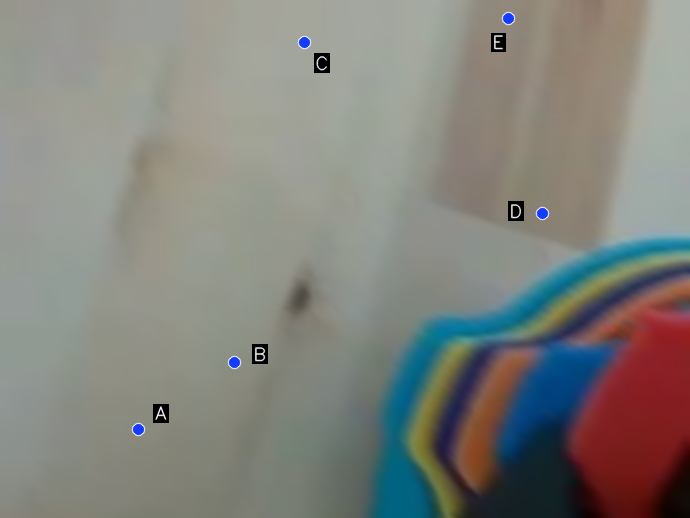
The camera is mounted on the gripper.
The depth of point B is 17 centimeters.
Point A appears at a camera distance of 16 centimeters.
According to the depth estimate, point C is 19 centimeters from the camera.
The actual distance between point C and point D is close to 6 centimeters.
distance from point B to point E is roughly 9 centimeters
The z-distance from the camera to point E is 20 centimeters.
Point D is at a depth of 19 centimeters.
